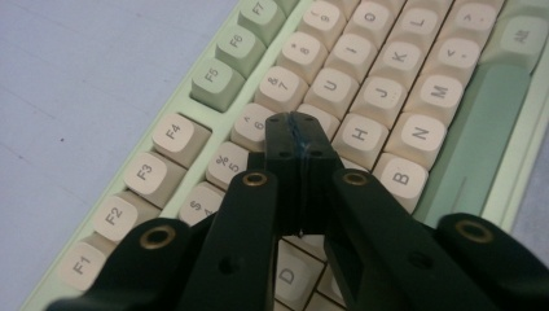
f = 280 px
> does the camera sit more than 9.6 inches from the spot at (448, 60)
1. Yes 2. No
2
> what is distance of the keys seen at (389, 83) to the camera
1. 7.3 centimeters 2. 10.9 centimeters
2
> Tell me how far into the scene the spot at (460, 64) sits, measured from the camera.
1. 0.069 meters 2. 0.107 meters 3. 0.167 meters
2
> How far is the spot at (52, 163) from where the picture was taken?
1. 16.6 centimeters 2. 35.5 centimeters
1
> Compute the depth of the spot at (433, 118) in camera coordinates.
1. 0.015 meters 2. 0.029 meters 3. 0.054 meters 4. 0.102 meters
4
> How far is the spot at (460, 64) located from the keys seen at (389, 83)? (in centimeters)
2.8 centimeters.
